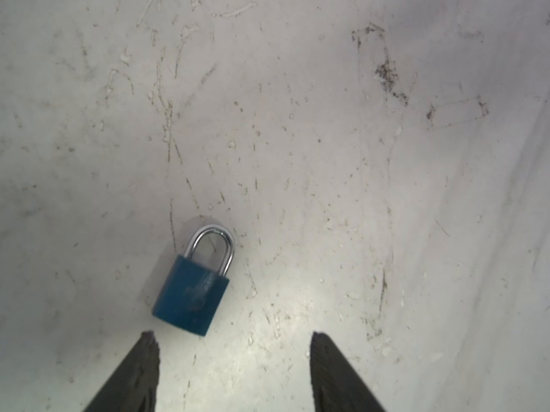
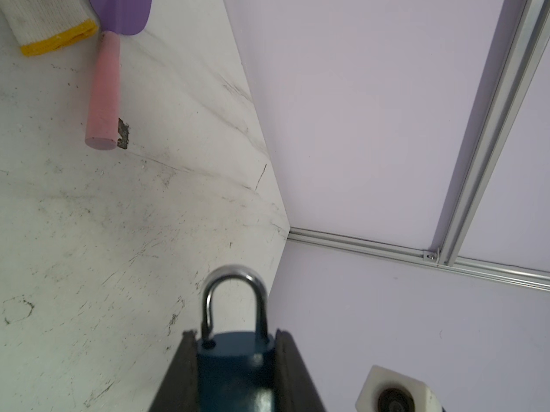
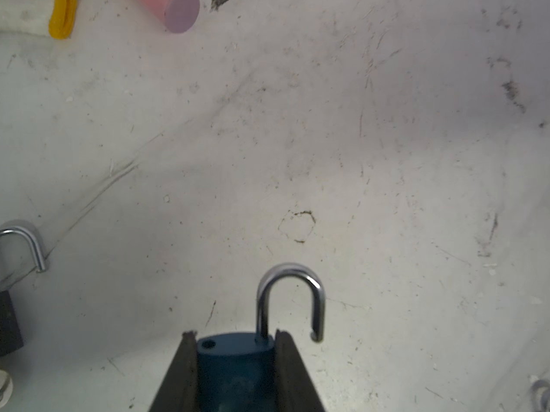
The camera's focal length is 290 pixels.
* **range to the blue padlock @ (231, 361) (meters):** 0.080
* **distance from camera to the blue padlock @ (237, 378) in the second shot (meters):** 0.077
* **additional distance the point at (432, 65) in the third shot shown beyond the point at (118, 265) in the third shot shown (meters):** 0.085
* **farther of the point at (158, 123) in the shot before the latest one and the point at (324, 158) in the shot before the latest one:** point at (324, 158) in the shot before the latest one
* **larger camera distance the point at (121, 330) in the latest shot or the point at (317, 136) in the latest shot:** point at (317, 136) in the latest shot
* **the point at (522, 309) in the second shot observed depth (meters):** 0.719
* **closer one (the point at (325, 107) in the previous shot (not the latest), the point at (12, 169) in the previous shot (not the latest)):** point at (12, 169) in the previous shot (not the latest)
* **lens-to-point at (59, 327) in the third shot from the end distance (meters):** 0.109
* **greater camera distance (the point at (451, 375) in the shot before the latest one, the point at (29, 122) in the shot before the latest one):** point at (451, 375) in the shot before the latest one
